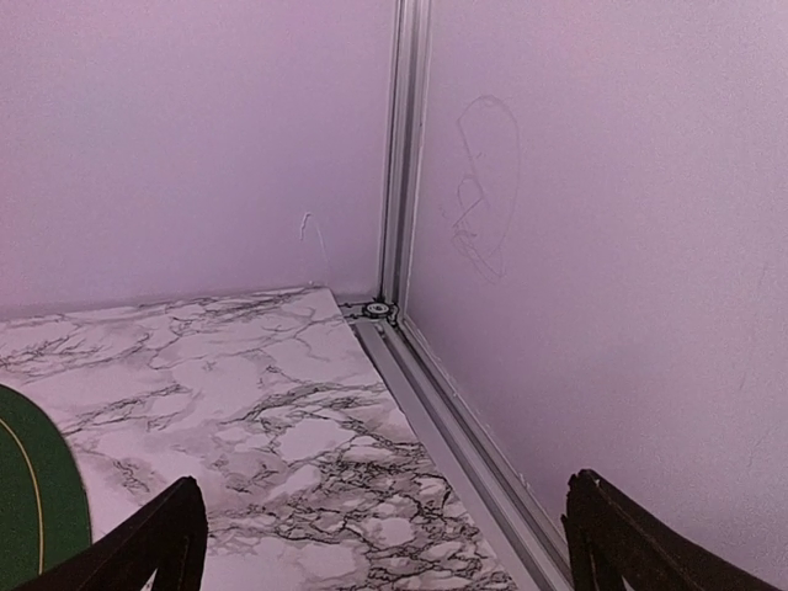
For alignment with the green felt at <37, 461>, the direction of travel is left.
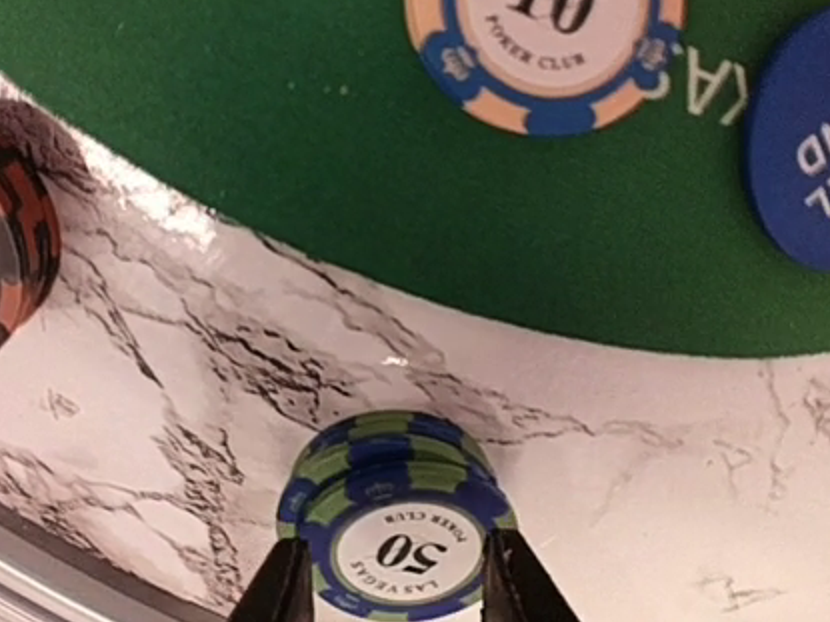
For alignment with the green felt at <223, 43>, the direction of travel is left.
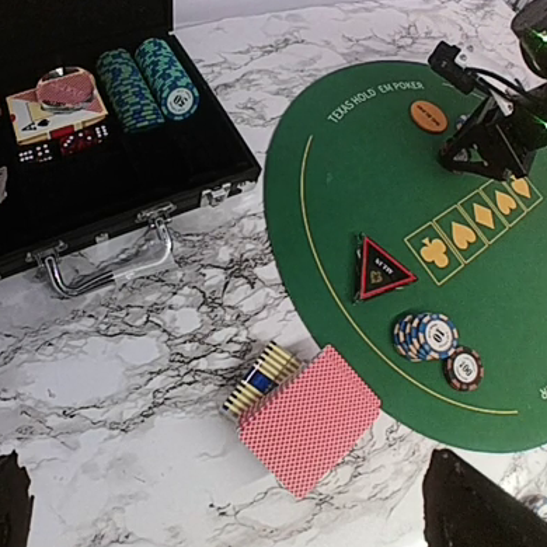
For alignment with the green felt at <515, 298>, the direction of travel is right.
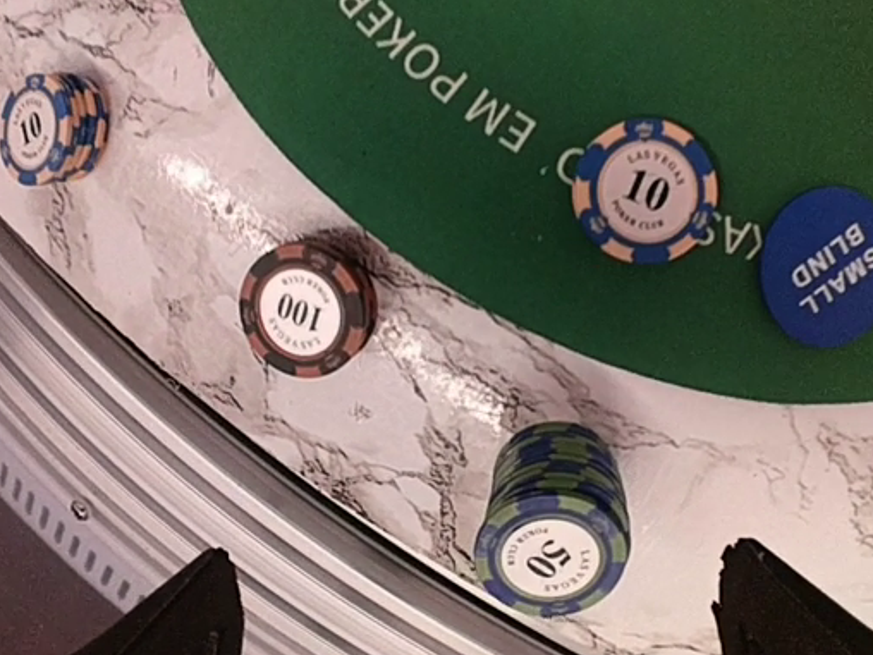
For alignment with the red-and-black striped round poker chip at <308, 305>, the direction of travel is left.
